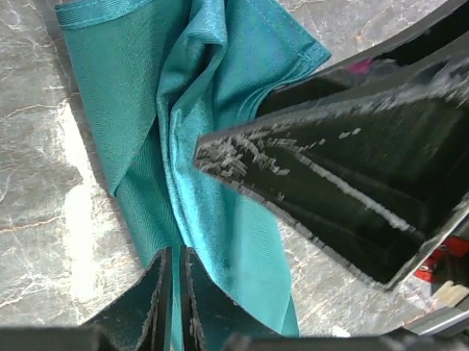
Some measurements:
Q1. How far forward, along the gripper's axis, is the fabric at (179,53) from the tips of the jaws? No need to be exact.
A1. 8 cm.

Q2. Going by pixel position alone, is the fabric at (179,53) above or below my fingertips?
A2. Above.

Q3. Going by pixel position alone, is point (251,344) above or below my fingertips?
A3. Below.

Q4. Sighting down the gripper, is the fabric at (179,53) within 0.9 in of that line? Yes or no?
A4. No.

